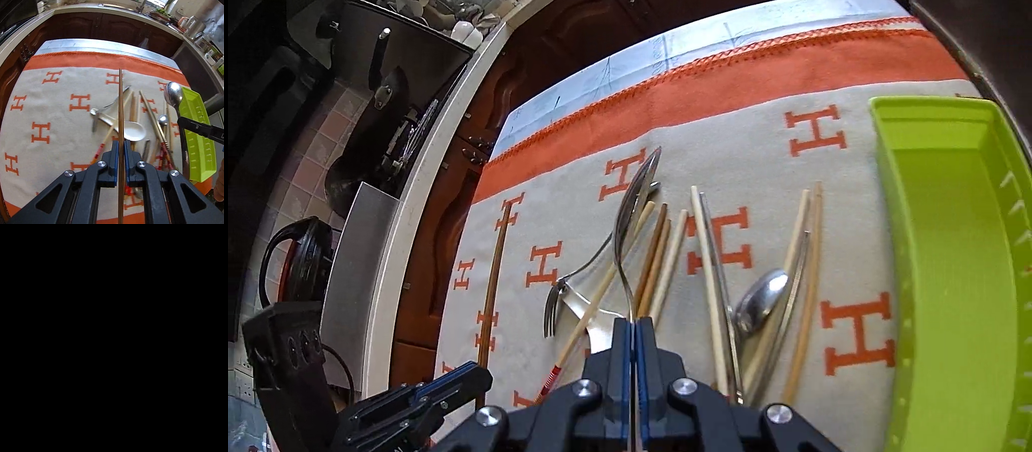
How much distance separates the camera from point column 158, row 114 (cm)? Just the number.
26.3
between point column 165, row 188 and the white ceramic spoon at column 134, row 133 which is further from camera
white ceramic spoon at column 134, row 133
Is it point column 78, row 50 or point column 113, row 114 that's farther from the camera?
point column 78, row 50
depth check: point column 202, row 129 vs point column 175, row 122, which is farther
point column 175, row 122
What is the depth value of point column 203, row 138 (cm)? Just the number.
25.3
